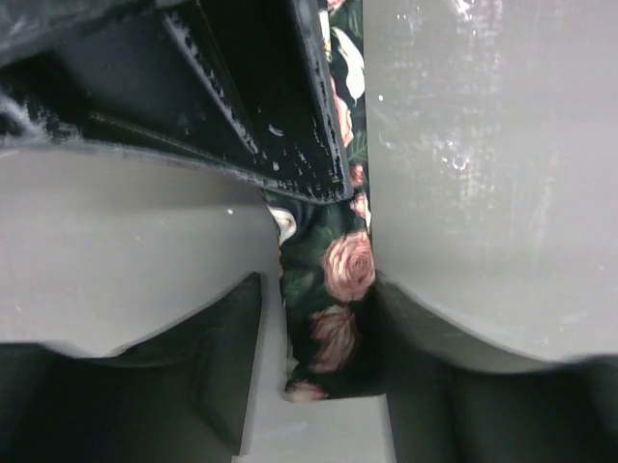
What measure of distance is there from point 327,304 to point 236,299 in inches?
1.11

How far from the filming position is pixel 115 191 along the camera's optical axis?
15.9 cm

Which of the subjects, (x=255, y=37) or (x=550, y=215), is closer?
(x=255, y=37)

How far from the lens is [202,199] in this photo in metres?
0.154

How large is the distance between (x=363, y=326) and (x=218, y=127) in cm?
7.5

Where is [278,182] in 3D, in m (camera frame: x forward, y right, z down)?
(0.108, -0.009, -0.014)

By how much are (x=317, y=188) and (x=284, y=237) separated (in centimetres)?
1.9

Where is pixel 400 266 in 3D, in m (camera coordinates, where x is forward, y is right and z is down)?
(0.148, 0.036, 0.014)

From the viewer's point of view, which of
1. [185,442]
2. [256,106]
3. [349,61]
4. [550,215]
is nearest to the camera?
[185,442]

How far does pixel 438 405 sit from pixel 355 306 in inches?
2.28

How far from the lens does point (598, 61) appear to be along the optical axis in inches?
4.85

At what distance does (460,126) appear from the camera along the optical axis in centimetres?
13.4

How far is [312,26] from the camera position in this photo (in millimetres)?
75

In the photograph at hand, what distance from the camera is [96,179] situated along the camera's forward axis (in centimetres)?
15.9

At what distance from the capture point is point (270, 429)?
17.3 cm

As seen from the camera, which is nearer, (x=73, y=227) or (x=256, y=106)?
(x=256, y=106)

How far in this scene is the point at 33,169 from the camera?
0.163m

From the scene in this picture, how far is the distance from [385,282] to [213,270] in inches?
2.88

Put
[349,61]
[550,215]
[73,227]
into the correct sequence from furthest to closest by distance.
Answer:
[73,227] → [550,215] → [349,61]

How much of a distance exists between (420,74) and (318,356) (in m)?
0.102

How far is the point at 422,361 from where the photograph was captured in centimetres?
7.2

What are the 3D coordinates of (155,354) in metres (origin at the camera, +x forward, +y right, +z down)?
(0.071, -0.029, 0.023)

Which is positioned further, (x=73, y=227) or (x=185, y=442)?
(x=73, y=227)
